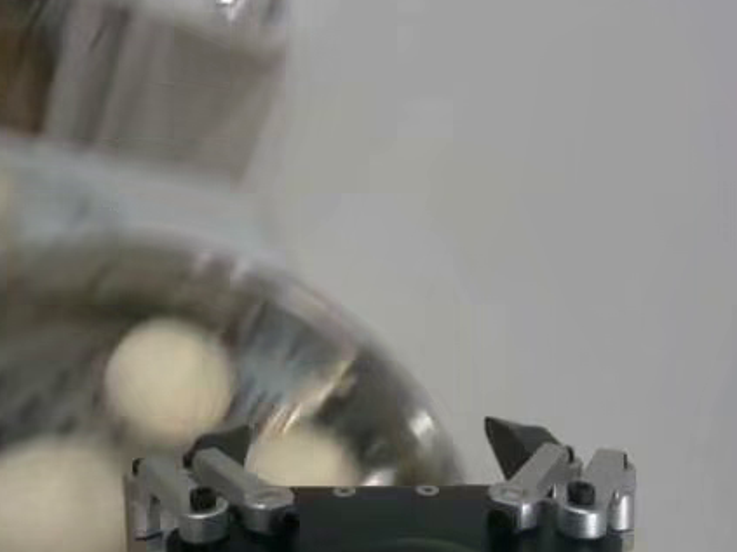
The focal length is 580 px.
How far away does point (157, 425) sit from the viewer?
1.048ft

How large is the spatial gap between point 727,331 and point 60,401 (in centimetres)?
43.4

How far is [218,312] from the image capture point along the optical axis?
37.9 centimetres

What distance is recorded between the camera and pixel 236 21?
813 millimetres

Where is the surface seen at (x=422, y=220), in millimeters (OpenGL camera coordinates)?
(58, 60, -630)

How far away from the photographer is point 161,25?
1233mm

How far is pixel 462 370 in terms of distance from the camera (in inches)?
22.45

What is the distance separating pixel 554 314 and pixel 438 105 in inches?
10.41

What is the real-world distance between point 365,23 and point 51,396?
59.3 cm

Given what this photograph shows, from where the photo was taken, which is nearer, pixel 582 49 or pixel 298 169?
pixel 582 49

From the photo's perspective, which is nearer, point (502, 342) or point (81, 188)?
point (502, 342)

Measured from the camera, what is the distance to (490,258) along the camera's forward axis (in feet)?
1.830

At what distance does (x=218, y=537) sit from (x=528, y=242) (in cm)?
43.8

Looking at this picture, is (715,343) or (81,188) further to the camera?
(81,188)

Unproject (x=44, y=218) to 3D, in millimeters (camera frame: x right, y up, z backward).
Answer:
(-372, 66, -643)

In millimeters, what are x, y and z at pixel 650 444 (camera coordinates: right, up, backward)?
(211, -127, -431)

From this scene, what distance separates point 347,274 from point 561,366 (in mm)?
307

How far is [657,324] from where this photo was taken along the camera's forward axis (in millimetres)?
437

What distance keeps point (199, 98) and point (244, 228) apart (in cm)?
40.9

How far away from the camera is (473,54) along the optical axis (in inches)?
23.46

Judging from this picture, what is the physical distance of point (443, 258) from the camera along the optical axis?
0.602 m

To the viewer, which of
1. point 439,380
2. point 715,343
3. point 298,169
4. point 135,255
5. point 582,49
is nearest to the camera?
point 135,255

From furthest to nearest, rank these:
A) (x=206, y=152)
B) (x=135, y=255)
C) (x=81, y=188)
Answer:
1. (x=206, y=152)
2. (x=81, y=188)
3. (x=135, y=255)
